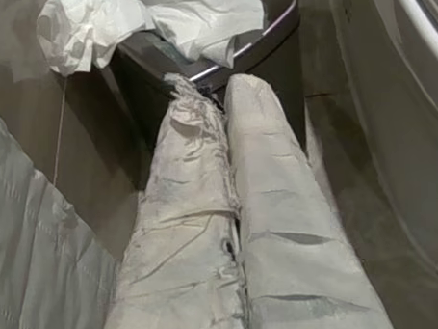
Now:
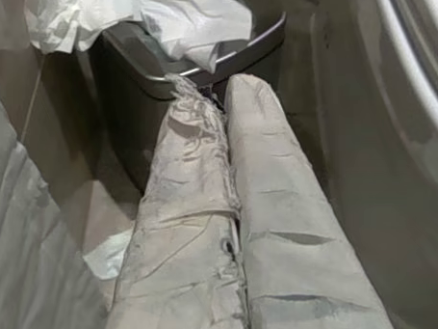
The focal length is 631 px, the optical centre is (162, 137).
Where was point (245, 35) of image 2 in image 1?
[259, 24]
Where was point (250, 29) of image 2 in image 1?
[263, 18]
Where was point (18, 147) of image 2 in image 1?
[36, 173]
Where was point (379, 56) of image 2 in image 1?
[394, 23]
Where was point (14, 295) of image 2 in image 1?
[57, 318]
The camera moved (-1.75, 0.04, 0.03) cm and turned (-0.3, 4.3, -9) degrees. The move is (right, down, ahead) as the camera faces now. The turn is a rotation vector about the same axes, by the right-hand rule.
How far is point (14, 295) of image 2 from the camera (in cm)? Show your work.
In image 1: (57, 318)
Lens distortion: small
Corrected for the turn = (57, 318) rotated by (0.3, -4.3, 9) degrees = (-19, 295)
Disparity in x = -19 − 14 = -33 px
Pixels from centre = -19 − 162 = -181 px
Depth = (focal length × move right − pixels from centre × move ahead) ÷ disparity = (631 × (-1.75) − (-181) × 0.03) ÷ (-33) = (-1104.25 − (-5.43)) ÷ (-33) = -1098.82 ÷ (-33) = 33.3 cm
